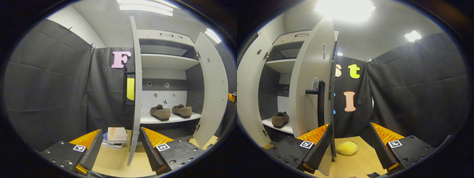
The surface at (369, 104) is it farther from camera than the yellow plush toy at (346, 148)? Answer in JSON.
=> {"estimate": true}
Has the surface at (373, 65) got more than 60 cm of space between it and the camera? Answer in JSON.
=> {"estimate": true}
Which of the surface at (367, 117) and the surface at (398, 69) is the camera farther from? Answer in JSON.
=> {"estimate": "surface at (367, 117)"}
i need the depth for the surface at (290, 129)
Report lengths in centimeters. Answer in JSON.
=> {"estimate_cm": 27.6}
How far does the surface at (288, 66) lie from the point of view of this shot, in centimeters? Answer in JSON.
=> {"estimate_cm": 36.3}
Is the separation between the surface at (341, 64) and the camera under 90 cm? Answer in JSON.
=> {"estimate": false}
